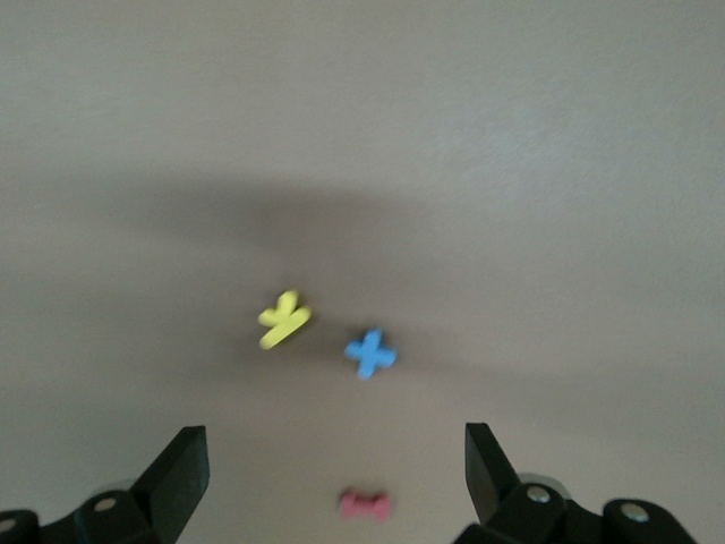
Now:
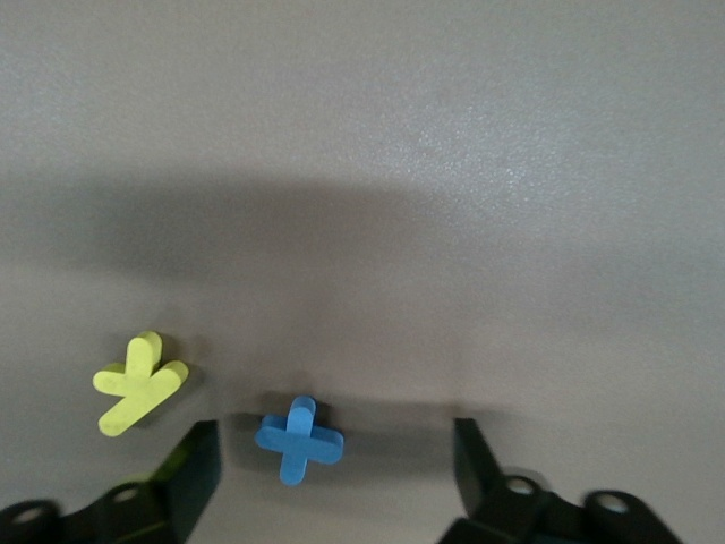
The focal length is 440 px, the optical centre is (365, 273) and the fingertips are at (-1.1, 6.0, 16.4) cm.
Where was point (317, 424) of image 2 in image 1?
[381, 343]
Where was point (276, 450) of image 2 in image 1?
[355, 359]
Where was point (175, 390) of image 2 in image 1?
[303, 323]
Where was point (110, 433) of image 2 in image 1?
[265, 348]
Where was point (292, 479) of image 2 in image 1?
[364, 377]
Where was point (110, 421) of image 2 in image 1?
[265, 341]
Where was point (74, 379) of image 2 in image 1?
[245, 317]
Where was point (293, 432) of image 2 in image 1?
[366, 349]
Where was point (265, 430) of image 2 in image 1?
[349, 348]
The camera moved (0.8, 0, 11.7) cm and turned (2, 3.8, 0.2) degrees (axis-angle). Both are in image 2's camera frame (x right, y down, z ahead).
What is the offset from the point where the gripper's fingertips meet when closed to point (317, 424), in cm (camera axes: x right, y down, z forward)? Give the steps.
Same point in image 1: (381, 343)
Lens distortion: small
Without the rotation = (381, 343) rotated by (-2, -3.8, -0.2) degrees = (352, 359)
Disparity in y = 359 - 424 = -65 px
Pixels from centre = 359 - 273 = 86 px
Depth = (focal length · move down - pixels from centre · move ahead) / disparity = (440 · 0 - 86 · 11.7) / (-65) = (0 - 1006.2) / (-65) = -1006.2 / (-65) = 15.5 cm
Right of the camera = (x - centre x) · depth / focal length = (317 - 365) · 15.5 / 440 = -1.7 cm
Down from the camera = (y - centre y) · depth / focal length = (424 - 273) · 15.5 / 440 = 5.3 cm
From the fingertips = (right, down, depth) - fingertips = (-1.7, 5.3, 15.5) - (-1.1, 6.0, 16.4) = (-0.6, -0.7, -0.9) cm
Between the fingers? yes
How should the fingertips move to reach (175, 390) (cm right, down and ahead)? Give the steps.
Same point in image 1: (303, 323)
Lens distortion: small
Without the rotation = (303, 323) rotated by (-2, -3.8, -0.2) degrees = (273, 340)
Disparity in x = 273 - 175 = 98 px
Pixels from centre = 273 - 365 = -92 px
Depth = (focal length · move right - pixels from centre · move ahead) / disparity = (440 · 0.8 - (-92) · 11.7) / 98 = (352 - (-1076.4)) / 98 = 1428.4 / 98 = 14.6 cm
Right of the camera = (x - centre x) · depth / focal length = (175 - 365) · 14.6 / 440 = -6.3 cm
Down from the camera = (y - centre y) · depth / focal length = (390 - 273) · 14.6 / 440 = 3.9 cm
From the fingertips = (right, down, depth) - fingertips = (-6.3, 3.9, 14.6) - (-1.1, 6.0, 16.4) = (-5.2, -2.1, -1.8) cm
Between the fingers? no
